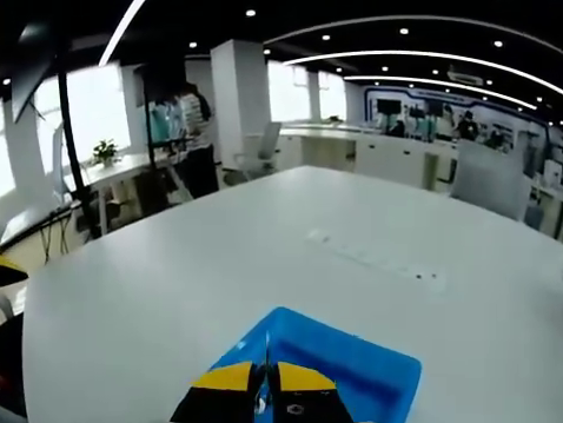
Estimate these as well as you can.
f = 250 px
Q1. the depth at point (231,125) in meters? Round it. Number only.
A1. 3.7

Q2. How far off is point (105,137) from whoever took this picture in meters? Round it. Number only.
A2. 3.1

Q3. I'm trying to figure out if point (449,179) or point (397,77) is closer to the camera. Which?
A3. point (449,179)

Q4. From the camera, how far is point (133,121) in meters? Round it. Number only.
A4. 3.4

